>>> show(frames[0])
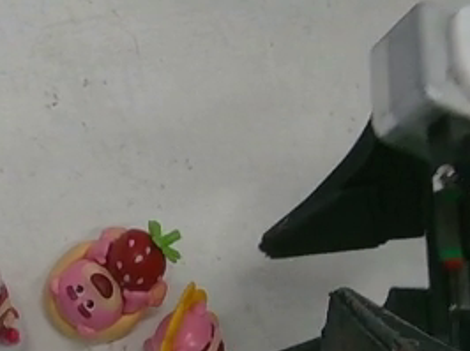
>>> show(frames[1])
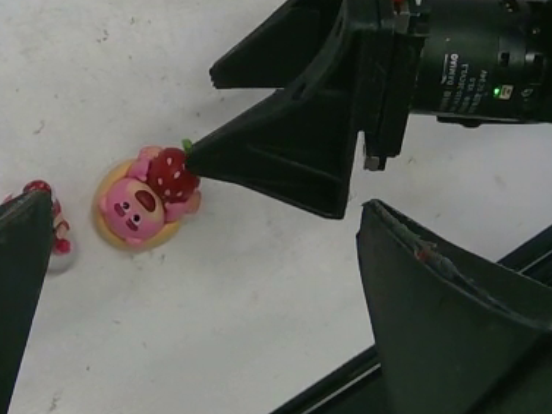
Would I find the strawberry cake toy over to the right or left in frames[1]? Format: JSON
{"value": "left"}
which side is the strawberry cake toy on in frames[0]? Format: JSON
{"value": "left"}
